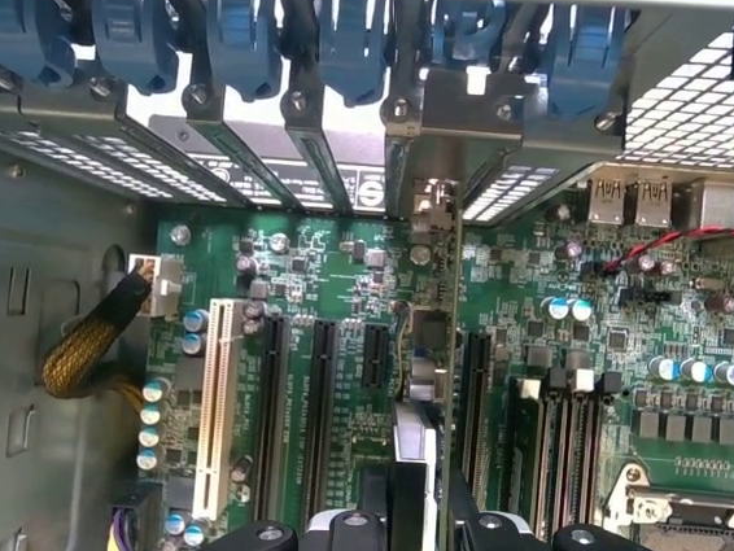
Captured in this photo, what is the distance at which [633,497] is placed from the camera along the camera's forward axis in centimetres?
20.0

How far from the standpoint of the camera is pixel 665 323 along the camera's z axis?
0.676 ft

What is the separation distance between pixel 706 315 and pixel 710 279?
0.015m

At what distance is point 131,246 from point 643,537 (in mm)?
238

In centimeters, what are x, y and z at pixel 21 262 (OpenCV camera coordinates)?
(-10.1, -0.4, 14.9)

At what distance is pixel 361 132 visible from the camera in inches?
4.29

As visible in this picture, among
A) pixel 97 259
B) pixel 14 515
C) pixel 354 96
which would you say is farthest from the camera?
pixel 97 259

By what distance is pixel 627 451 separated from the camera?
0.670 ft

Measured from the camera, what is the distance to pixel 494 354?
20.8cm

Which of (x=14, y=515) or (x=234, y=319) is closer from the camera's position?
(x=14, y=515)

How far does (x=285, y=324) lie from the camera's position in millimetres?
209

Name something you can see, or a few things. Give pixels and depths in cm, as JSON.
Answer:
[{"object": "green motherboard", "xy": [322, 269], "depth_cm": 21.3}, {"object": "blue clips", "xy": [244, 36], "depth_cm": 8.9}, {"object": "gpu", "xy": [433, 340], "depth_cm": 15.4}]

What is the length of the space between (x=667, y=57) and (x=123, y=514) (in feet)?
0.712

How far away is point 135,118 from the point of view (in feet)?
0.358

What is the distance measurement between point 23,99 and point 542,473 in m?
0.203

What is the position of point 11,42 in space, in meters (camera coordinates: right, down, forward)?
(-0.064, -0.042, 0.092)

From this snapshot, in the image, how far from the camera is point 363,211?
20.5cm

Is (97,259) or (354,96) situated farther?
(97,259)
